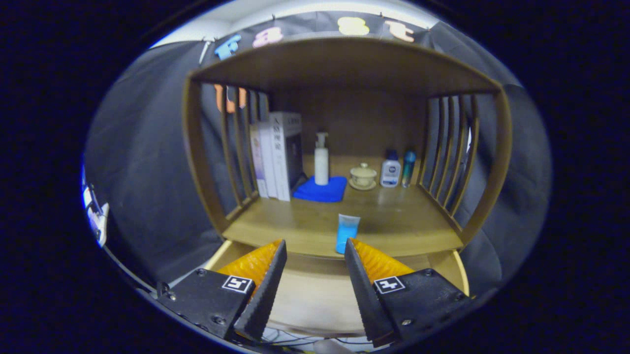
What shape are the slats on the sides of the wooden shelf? They are long, thin upright bars.
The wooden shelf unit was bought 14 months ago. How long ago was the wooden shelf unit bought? It was bought 14 months ago.
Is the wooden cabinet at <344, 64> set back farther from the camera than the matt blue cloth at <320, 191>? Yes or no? No.
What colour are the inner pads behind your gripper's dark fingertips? Yellow-orange
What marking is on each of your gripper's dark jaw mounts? Each one has a square black-and-white marker on it.
